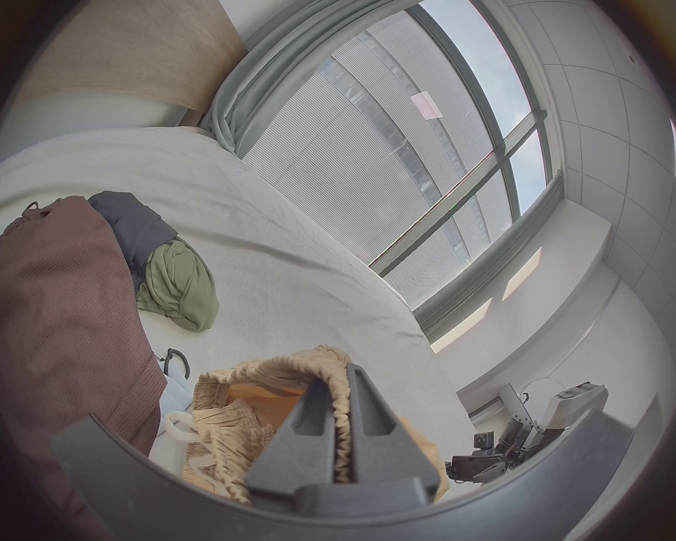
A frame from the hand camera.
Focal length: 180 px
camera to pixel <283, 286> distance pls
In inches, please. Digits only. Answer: 16.4
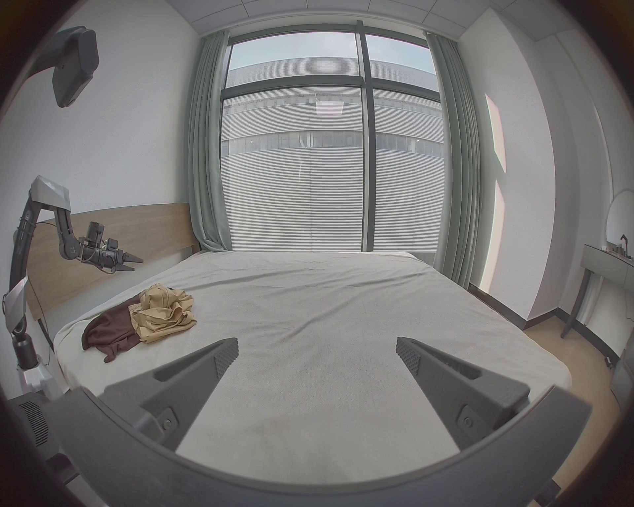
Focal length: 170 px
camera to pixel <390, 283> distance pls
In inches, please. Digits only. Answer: 33.5
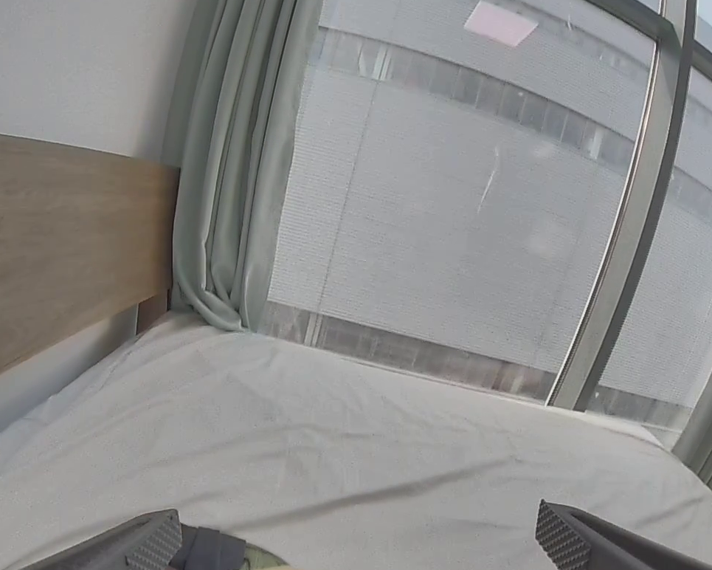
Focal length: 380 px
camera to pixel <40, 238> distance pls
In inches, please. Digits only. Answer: 22.7
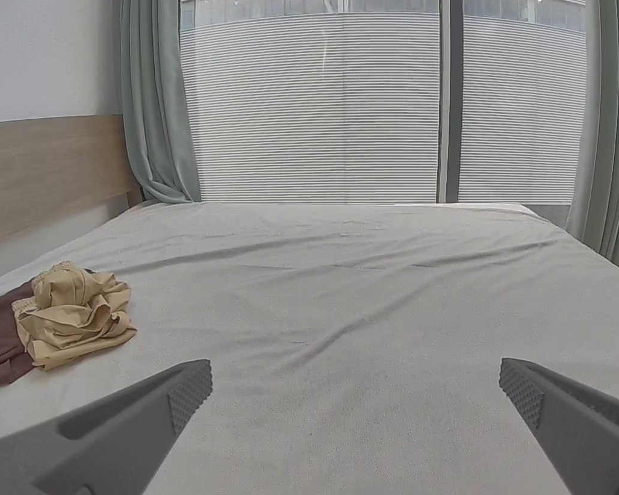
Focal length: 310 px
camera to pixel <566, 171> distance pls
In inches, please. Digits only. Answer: 48.8
